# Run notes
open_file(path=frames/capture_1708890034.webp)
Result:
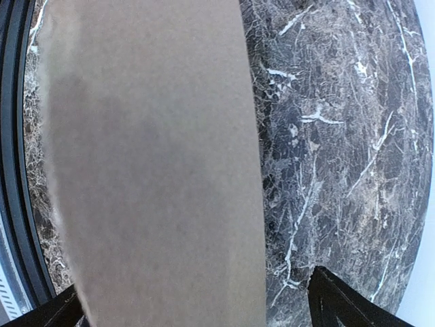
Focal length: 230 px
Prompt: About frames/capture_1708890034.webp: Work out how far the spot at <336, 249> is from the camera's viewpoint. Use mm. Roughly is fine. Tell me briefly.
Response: I'd estimate 305 mm.

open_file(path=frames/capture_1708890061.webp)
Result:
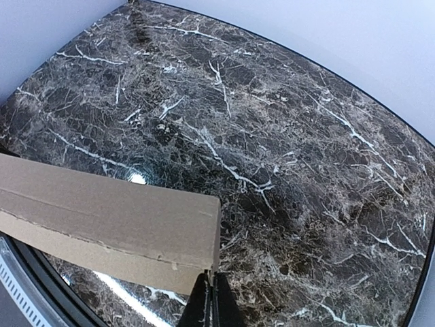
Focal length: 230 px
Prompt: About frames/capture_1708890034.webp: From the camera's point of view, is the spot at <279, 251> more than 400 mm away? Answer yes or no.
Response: no

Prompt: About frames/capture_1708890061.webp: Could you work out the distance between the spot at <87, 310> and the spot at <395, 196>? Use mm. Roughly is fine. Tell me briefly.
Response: roughly 607 mm

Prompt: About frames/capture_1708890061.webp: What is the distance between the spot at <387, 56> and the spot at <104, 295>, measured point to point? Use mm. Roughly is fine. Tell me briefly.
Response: Best guess: 744 mm.

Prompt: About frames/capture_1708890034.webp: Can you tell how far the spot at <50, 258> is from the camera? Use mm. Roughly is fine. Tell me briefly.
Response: Depth: 236 mm.

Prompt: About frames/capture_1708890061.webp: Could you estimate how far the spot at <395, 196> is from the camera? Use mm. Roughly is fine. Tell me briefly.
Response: I'd estimate 371 mm.

